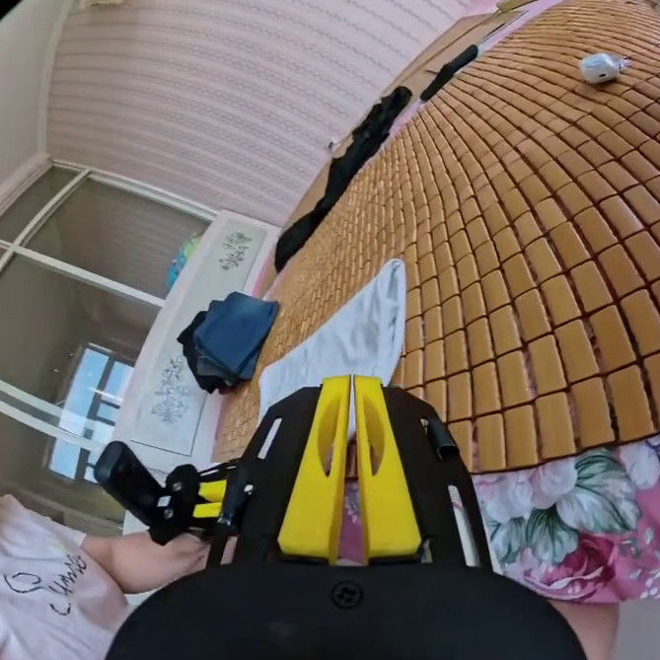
Measured from the camera, the farther of the point at (x=515, y=554) and the point at (x=314, y=255) is the point at (x=314, y=255).
The camera sees the point at (x=509, y=514) at a depth of 5.4 inches.
Between the point at (x=150, y=393) and the point at (x=281, y=517), the one more in the foreground is the point at (x=281, y=517).
Of the two, the point at (x=130, y=424) and the point at (x=466, y=367), the farther is the point at (x=130, y=424).
A string stretched from the point at (x=509, y=514) to the point at (x=466, y=367) would measure 5.0 inches.
